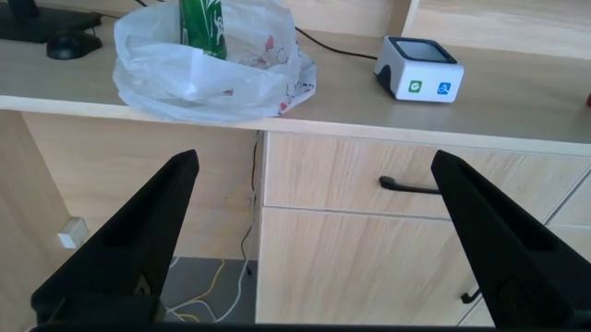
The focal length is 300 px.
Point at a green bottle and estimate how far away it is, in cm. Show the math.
Position in the image: (200, 26)
Edges: (181, 30), (223, 29)
Size in pixels = √((223 − 181)² + (30 − 29)²) = 42 px
Actual size ≈ 5.6 cm
Depth = focal length × actual size ÷ size in pixels = 300 × 5.6 ÷ 42 = 40.0 cm
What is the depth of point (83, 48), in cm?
45.9
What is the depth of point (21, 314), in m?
0.937
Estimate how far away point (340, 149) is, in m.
0.366
